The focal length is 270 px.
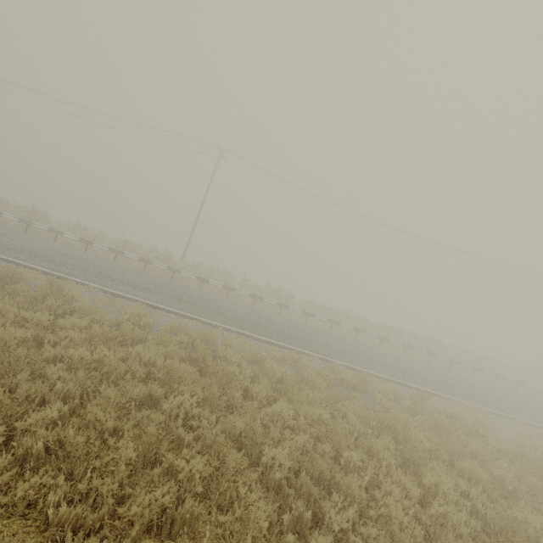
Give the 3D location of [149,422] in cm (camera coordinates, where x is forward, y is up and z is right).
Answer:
(472, -262, -212)

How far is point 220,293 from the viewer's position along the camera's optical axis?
2123 centimetres

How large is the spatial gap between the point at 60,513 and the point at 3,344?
3.89 metres

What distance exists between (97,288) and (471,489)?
13.3 m

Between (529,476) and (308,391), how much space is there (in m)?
6.17

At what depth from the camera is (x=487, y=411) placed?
1232 centimetres

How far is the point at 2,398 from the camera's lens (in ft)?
11.9

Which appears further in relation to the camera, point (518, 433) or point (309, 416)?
point (518, 433)

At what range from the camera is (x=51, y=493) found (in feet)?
9.89

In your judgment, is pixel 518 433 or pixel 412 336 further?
pixel 412 336

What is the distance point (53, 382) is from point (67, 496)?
8.45 ft

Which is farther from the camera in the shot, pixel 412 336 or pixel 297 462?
pixel 412 336

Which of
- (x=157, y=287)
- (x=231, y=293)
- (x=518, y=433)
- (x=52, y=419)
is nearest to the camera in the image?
(x=52, y=419)

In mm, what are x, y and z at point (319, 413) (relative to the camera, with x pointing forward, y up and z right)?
(6789, -3554, 1199)

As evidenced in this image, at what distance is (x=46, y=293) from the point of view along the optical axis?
791 centimetres

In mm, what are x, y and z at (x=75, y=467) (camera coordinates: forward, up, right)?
(3434, -2484, -2484)

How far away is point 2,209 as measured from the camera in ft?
64.5

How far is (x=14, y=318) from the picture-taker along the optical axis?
20.8 ft

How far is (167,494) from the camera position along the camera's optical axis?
11.3 ft

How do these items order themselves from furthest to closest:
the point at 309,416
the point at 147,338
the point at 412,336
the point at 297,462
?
the point at 412,336 → the point at 147,338 → the point at 309,416 → the point at 297,462

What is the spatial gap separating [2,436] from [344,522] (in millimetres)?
4797

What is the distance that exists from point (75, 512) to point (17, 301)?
6.28 m
